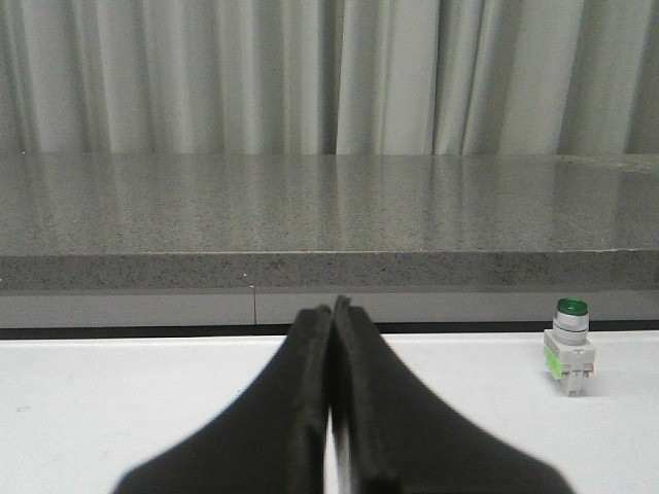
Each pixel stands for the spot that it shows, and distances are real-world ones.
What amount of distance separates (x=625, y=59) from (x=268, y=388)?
49.76 inches

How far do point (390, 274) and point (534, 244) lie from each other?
157 millimetres

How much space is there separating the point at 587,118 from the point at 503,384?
3.001 ft

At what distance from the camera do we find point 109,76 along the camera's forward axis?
1028 mm

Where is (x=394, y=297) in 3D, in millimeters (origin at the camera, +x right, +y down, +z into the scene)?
(69, 79, 540)

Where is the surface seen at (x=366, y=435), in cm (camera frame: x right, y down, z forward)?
(0.5, 2.8, 6.8)

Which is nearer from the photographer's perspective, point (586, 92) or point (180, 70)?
point (180, 70)

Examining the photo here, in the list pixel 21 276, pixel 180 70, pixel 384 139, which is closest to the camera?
pixel 21 276

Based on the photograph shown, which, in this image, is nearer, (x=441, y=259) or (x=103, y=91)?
(x=441, y=259)

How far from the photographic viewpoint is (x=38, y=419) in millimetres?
412

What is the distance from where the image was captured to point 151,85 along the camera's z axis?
1066mm

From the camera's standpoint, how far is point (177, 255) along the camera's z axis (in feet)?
1.67

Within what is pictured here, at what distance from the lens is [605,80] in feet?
3.73

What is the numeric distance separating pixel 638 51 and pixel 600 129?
6.88 inches

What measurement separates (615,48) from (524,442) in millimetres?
1022

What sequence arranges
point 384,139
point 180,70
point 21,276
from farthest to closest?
1. point 384,139
2. point 180,70
3. point 21,276

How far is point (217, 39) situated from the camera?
103.8 centimetres

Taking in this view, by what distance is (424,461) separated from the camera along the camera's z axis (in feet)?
0.20

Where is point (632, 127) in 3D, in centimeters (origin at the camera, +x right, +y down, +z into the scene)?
(67.2, -21.6, 113.1)

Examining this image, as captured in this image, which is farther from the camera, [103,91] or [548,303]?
[103,91]

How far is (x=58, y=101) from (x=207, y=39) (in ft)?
1.12

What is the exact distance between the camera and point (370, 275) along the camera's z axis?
0.52m

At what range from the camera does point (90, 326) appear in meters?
0.54
